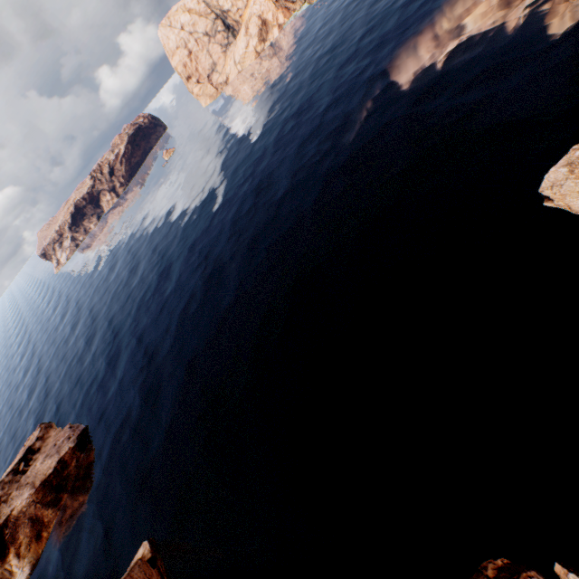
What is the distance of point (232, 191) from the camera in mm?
60438

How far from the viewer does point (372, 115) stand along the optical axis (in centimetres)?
4191

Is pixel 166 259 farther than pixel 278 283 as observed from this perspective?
Yes

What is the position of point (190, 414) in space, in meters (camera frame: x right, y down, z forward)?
(-11.91, 15.07, 34.81)

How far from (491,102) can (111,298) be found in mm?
84124

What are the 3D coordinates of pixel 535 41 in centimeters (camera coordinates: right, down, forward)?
(2541, -2569, 2995)

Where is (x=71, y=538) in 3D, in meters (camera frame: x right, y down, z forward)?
(-28.09, 32.18, 37.38)

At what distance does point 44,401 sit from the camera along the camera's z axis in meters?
69.1

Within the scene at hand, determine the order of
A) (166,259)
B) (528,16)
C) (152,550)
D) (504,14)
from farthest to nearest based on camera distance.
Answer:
1. (166,259)
2. (504,14)
3. (528,16)
4. (152,550)

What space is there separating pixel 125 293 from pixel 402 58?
73027 millimetres

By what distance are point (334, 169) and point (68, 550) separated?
60919 millimetres

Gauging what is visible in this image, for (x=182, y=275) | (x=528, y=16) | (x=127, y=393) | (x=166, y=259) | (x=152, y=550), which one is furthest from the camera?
(x=166, y=259)

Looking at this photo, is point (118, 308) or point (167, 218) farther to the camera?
point (167, 218)

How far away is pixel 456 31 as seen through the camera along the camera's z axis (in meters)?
39.2

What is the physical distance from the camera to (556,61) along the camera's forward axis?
27156mm

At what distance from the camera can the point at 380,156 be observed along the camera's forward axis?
3638cm

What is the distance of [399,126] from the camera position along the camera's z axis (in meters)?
36.9

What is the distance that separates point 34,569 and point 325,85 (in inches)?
3557

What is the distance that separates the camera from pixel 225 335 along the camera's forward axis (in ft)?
125

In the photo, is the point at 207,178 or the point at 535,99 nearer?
the point at 535,99

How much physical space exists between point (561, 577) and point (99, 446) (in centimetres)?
5257

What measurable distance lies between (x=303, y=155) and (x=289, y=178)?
16.5ft

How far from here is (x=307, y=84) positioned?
6350 centimetres
